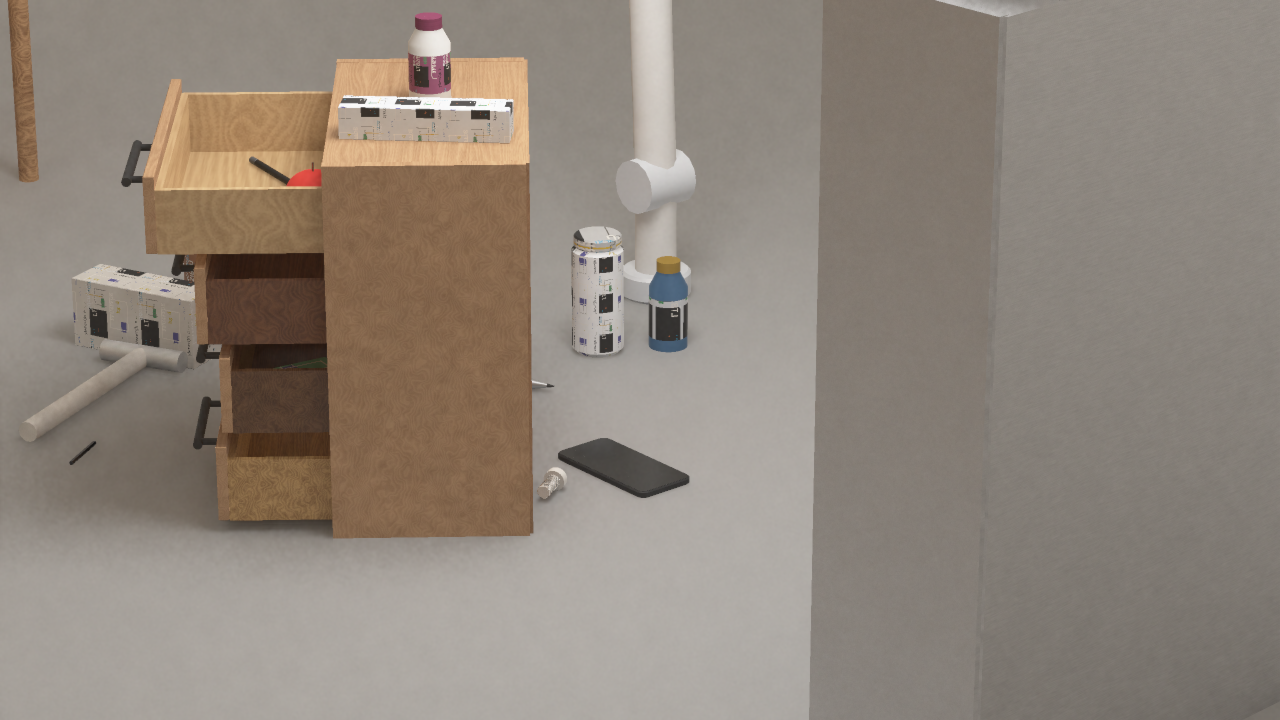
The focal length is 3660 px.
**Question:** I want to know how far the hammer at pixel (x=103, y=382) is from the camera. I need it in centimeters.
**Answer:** The hammer at pixel (x=103, y=382) has a depth from the camera of 441 centimeters.

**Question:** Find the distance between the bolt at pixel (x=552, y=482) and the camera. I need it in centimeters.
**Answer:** Relative to the camera, the bolt at pixel (x=552, y=482) sits at a depth of 413 centimeters.

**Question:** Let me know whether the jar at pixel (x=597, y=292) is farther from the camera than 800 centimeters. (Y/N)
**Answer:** N

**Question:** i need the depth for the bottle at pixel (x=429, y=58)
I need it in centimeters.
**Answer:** The scene depth at the bottle at pixel (x=429, y=58) is 405 centimeters.

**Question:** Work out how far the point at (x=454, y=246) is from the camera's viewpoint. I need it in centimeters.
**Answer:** The camera sees the point at (x=454, y=246) at a depth of 391 centimeters.

